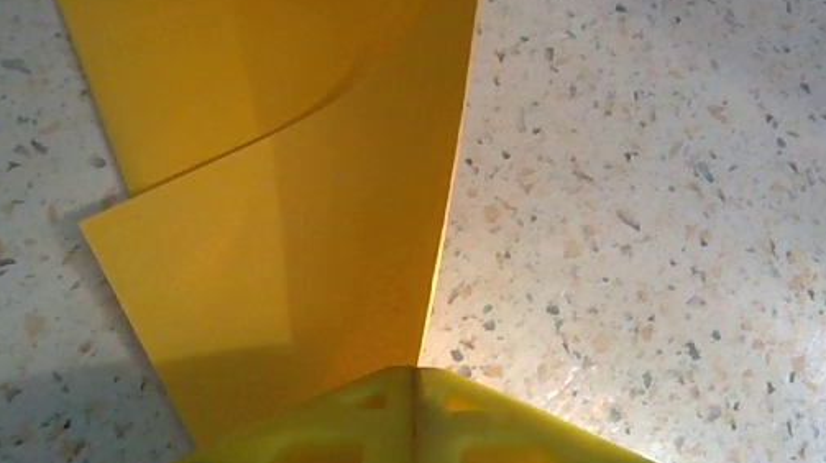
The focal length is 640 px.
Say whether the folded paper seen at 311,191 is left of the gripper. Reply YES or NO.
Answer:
YES.
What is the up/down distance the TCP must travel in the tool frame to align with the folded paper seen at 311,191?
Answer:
Up: 0.6 in.
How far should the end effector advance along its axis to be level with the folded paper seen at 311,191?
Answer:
About 1.4 in.
